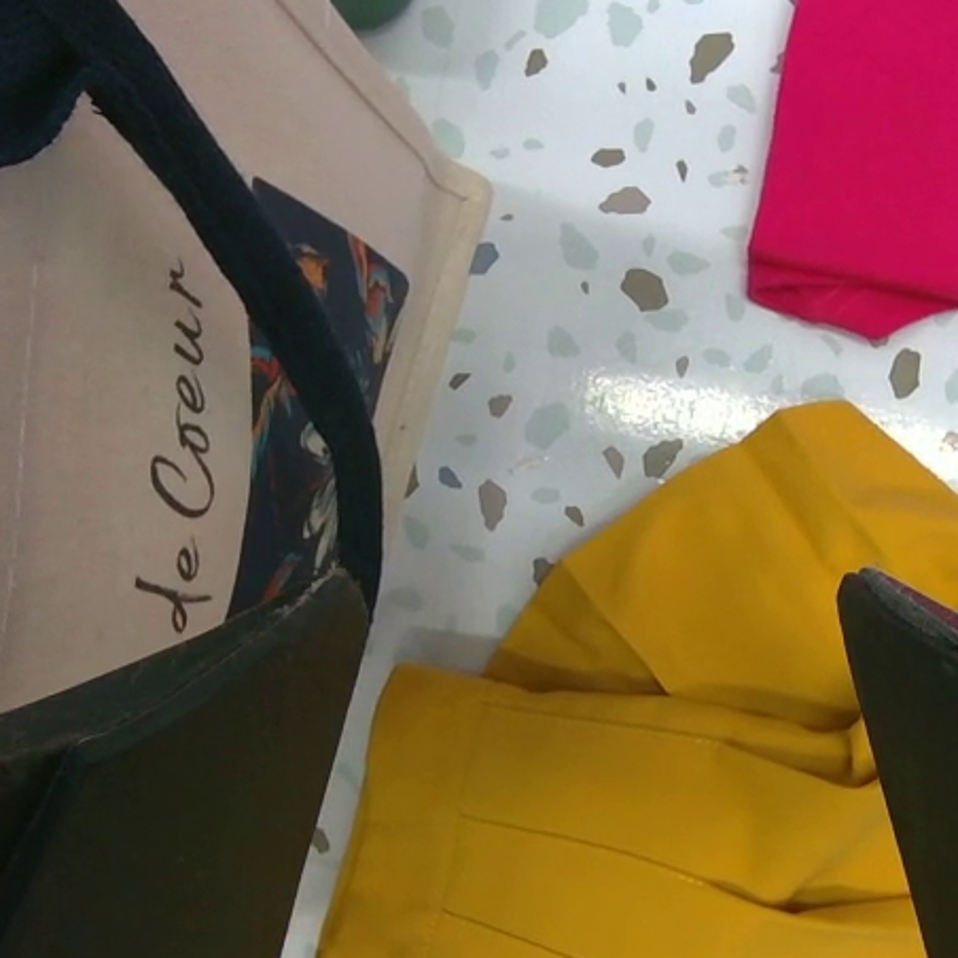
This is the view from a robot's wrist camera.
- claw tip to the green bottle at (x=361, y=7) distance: 30.3 cm
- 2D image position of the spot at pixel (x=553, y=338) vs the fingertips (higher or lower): Higher
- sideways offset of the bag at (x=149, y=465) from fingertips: Left 7.9 cm
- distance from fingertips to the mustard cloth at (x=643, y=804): 17.8 cm
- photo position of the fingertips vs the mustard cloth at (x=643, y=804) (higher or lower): Higher
